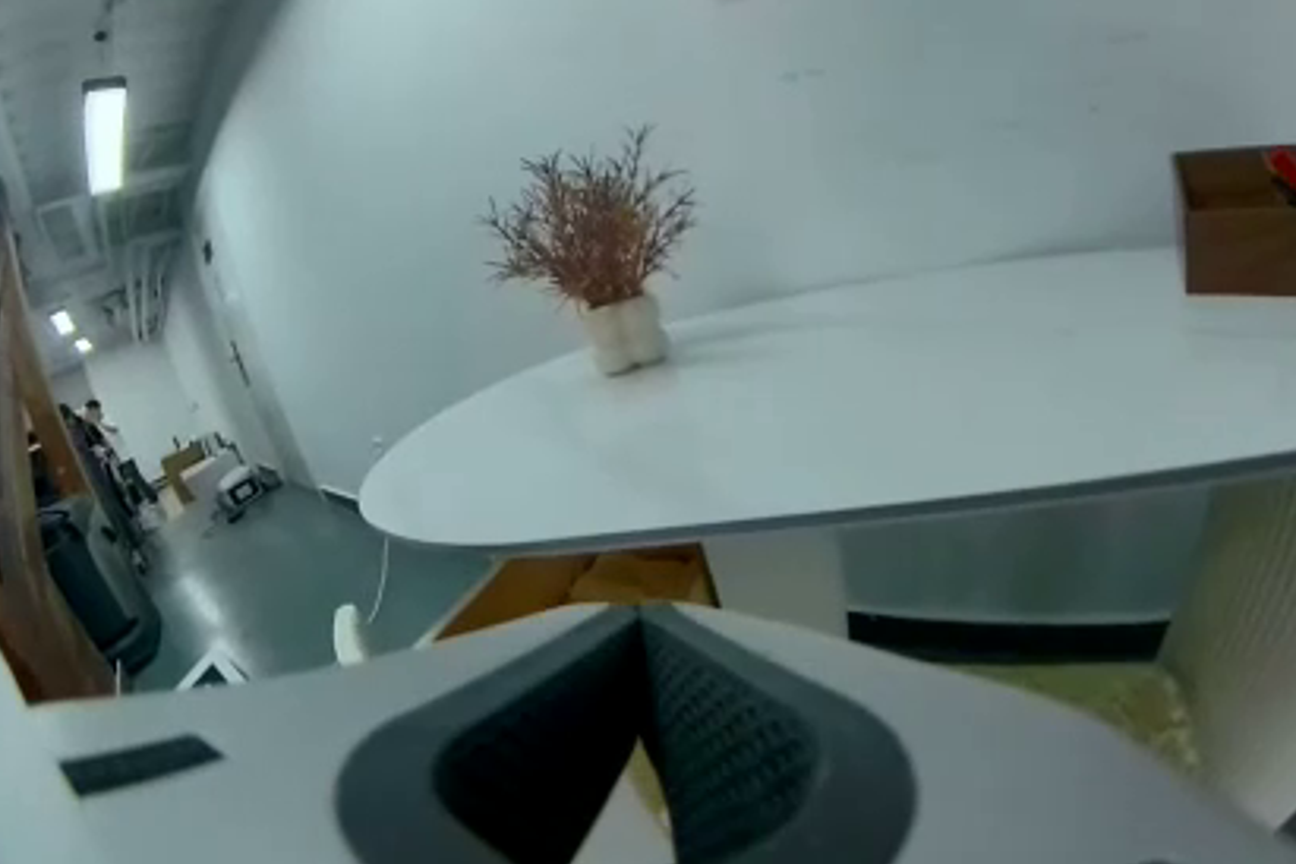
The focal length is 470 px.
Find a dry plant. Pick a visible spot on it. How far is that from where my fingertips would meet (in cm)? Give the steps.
Where the fingertips would meet: at (605, 590), depth ~ 10.7 cm
Dry plant: at (597, 234), depth ~ 50.3 cm
Forward = object depth - fingertip depth = 50.3 - 10.7 = 39.6 cm
Right of the fingertips ~ -3.3 cm
Down from the fingertips ~ -19.8 cm
Distance = sqrt(forward**2 + right**2 + down**2) = sqrt(39.6**2 + (-3.3)**2 + (-19.8)**2) = 44.4 cm
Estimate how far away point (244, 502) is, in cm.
300.3
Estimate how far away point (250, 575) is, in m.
1.918
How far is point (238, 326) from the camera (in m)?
2.670
